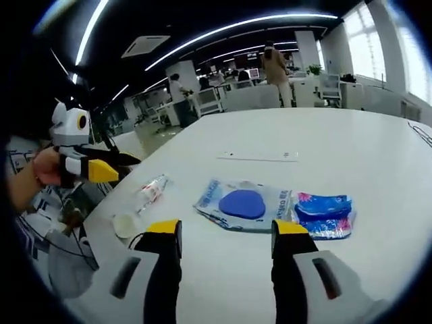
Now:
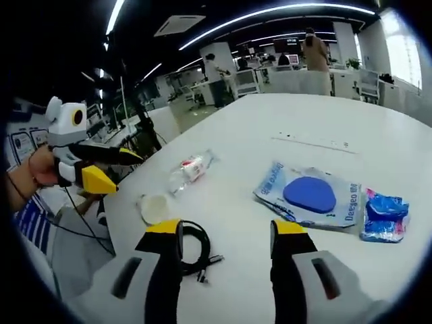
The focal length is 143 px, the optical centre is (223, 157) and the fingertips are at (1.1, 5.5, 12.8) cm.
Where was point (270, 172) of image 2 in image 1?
[207, 189]
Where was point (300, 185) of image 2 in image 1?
[234, 197]
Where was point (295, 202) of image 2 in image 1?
[229, 212]
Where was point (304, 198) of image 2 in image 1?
[236, 208]
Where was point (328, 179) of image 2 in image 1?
[260, 189]
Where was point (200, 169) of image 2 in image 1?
[156, 191]
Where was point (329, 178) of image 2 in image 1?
[261, 188]
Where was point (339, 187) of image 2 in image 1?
[270, 196]
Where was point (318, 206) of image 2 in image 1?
[247, 213]
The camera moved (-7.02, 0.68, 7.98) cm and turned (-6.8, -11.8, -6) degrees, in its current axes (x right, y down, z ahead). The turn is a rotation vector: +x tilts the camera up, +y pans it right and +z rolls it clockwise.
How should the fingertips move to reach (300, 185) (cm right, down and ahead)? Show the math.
In image 1: (234, 197)
Lens distortion: too large to triangulate
Depth ≈ 25.4 cm
Right of the camera ≈ 15.5 cm
Down from the camera ≈ 5.6 cm
Offset = (right, down, depth) − fingertips = (15.5, 5.6, 25.4) − (1.1, 5.5, 12.8) = (14.4, 0.1, 12.6) cm
Would the fingertips close on that exact spot? no
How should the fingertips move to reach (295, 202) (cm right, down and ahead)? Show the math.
In image 1: (229, 212)
Lens distortion: too large to triangulate
Depth ≈ 22.9 cm
Right of the camera ≈ 13.3 cm
Down from the camera ≈ 8.4 cm
Offset = (right, down, depth) − fingertips = (13.3, 8.4, 22.9) − (1.1, 5.5, 12.8) = (12.2, 2.9, 10.1) cm
Would the fingertips close on that exact spot? no
